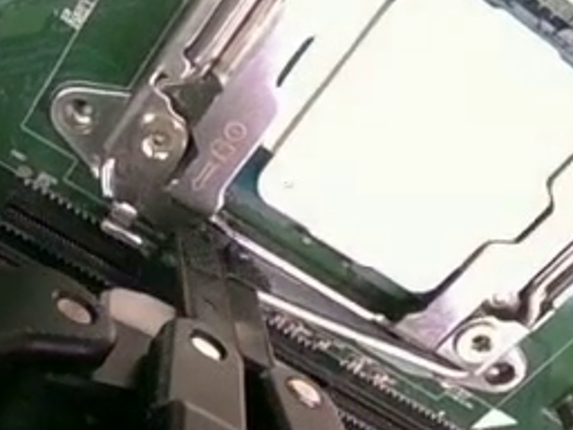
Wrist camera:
The z-distance from the camera to the surface at (113, 276) is 0.157 m.
The actual distance between the surface at (83, 79) and the surface at (90, 139) is close to 0.010 m.
The surface at (113, 276) and the surface at (265, 92) are 0.043 m apart.
Between the surface at (280, 307) and the surface at (269, 108), the one that comes first in depth is the surface at (269, 108).
The depth of the surface at (83, 79) is 0.143 m.
